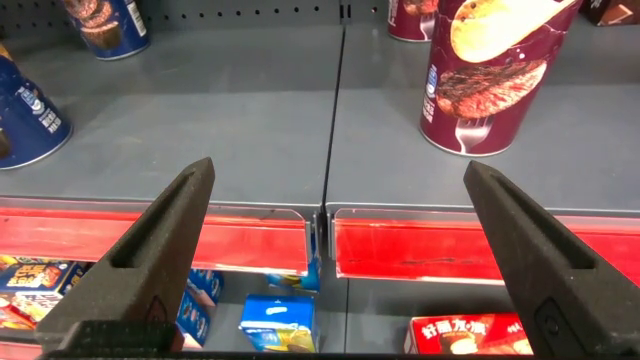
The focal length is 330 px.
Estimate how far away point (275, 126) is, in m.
0.265
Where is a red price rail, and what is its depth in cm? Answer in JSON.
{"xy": [396, 245], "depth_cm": 19.7}
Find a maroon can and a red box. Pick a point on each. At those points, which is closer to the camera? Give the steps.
Maroon can: pixel (498, 36), depth ≈ 16.5 cm
Red box: pixel (483, 334), depth ≈ 41.6 cm
Depths: 16.5 < 41.6
Closer: maroon can
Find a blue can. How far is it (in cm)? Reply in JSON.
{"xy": [107, 19], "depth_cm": 34.6}
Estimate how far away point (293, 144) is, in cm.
24.8
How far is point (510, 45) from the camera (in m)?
0.166
